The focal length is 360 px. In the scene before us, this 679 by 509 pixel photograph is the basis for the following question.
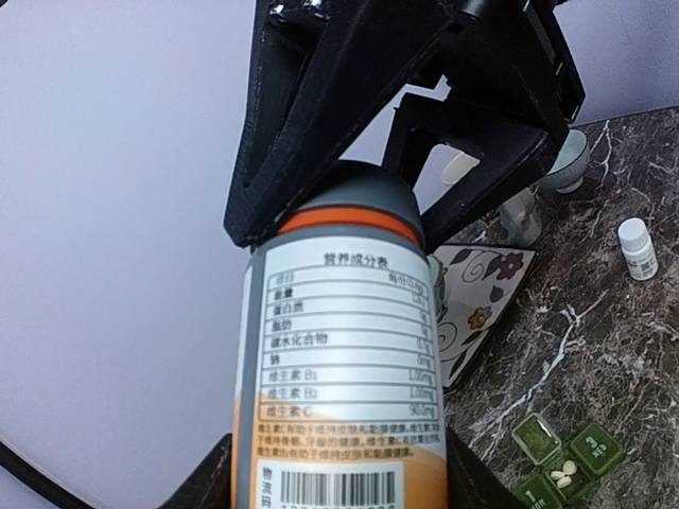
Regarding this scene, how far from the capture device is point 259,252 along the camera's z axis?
0.298ft

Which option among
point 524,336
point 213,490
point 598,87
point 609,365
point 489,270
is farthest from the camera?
point 598,87

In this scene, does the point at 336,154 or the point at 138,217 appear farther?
the point at 138,217

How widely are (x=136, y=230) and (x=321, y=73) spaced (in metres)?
0.553

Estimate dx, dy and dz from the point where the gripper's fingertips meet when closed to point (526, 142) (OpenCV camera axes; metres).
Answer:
(0.059, -0.090, 0.007)

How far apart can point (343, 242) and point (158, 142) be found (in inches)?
21.97

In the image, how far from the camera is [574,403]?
25.0 cm

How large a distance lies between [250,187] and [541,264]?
423 millimetres

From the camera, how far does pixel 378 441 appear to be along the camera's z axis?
6.0 centimetres

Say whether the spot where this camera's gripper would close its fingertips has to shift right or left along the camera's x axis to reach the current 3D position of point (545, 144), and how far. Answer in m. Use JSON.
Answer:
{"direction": "right", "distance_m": 0.065}

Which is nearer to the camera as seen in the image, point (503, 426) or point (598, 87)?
point (503, 426)

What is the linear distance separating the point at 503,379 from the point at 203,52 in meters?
0.660

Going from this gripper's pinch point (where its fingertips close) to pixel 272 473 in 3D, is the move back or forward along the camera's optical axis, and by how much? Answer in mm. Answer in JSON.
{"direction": "back", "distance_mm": 32}

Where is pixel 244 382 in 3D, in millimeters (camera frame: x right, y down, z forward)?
(-19, 28, 76)

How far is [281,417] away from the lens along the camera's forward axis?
66 mm

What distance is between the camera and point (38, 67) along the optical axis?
1.400 feet

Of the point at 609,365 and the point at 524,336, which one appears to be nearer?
the point at 609,365

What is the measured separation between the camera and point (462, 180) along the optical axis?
114 mm

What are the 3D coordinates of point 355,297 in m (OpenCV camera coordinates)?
(0.005, 0.008, 0.075)

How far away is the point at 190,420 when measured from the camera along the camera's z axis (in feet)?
1.839

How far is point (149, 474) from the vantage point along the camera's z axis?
0.531 meters

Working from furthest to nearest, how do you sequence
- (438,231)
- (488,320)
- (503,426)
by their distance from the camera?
1. (488,320)
2. (503,426)
3. (438,231)

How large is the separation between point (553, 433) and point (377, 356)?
0.256 meters

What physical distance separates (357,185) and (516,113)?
0.197 feet

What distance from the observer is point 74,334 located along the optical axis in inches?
19.19

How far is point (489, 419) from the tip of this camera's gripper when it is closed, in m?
0.285

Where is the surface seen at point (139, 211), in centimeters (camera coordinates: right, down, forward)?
(-30.4, -7.1, 52.3)
